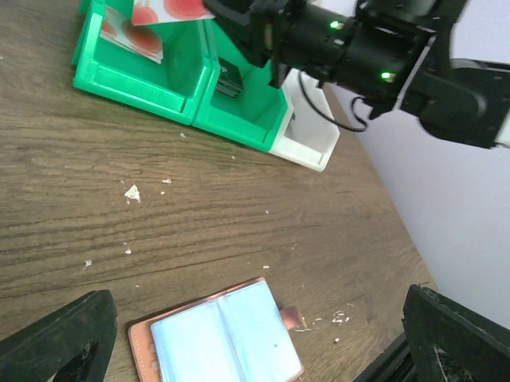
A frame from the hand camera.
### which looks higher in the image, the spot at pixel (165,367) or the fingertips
the fingertips

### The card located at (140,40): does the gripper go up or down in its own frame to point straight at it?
up

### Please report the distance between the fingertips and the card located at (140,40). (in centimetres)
41 centimeters

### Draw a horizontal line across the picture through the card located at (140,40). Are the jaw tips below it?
yes

